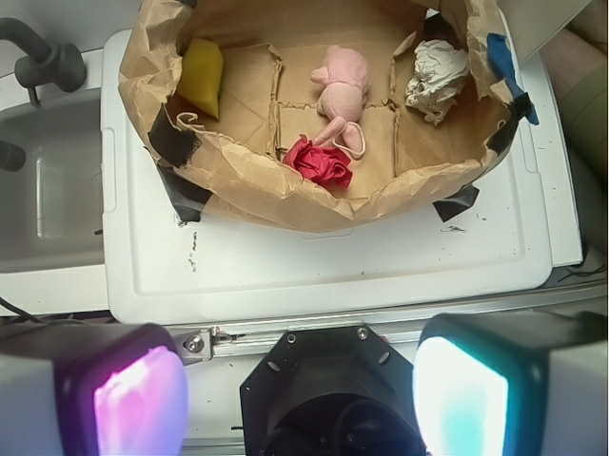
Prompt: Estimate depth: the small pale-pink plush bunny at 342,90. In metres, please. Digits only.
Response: 0.249

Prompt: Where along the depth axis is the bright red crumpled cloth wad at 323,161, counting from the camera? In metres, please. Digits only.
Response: 0.237

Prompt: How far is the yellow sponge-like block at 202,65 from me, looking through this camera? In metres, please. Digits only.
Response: 0.262

